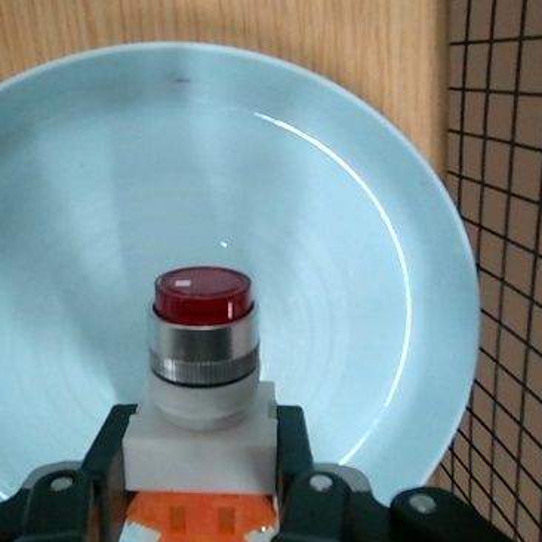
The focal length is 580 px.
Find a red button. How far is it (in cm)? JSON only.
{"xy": [193, 295], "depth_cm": 13.2}
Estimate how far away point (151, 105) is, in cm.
15.8
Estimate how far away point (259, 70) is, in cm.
14.7
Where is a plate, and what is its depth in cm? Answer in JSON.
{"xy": [11, 249], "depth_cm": 16.7}
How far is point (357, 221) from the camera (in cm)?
17.8
